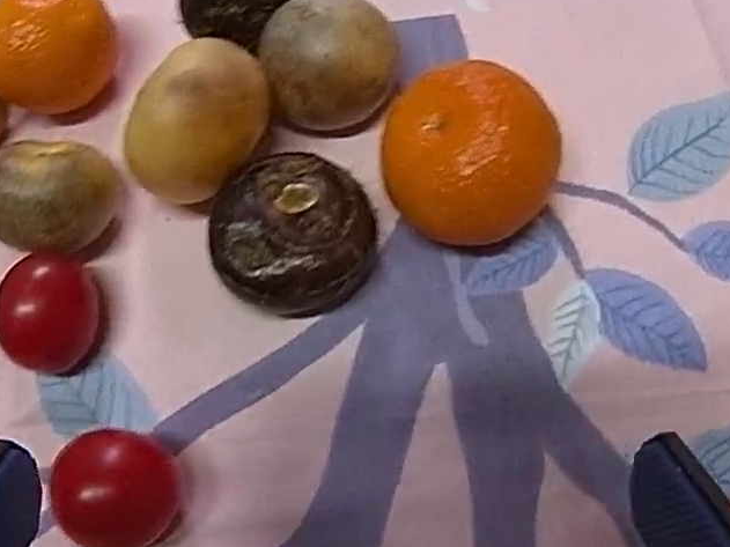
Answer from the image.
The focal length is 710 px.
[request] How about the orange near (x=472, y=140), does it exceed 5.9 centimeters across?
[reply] No.
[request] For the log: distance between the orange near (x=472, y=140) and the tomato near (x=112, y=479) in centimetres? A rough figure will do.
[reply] 11 centimeters.
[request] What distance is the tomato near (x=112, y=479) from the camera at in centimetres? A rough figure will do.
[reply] 15 centimeters.
